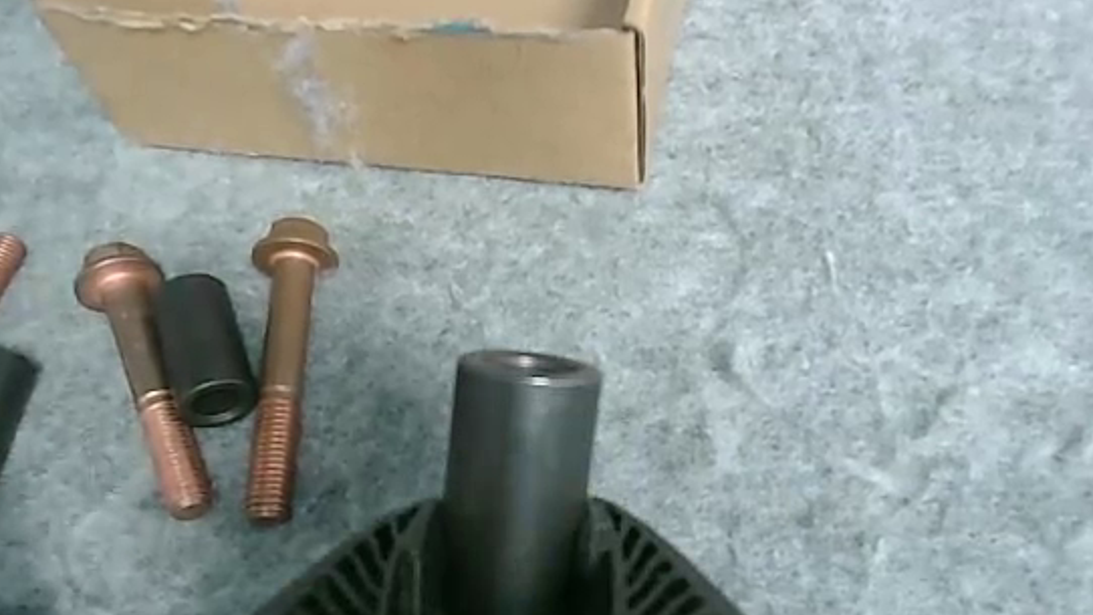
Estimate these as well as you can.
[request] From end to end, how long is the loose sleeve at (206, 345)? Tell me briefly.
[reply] It comes to about 38 mm.
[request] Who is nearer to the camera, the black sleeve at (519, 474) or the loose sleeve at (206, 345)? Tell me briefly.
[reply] The black sleeve, it seems.
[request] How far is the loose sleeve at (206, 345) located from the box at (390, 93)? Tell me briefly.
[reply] It comes to 73 mm.
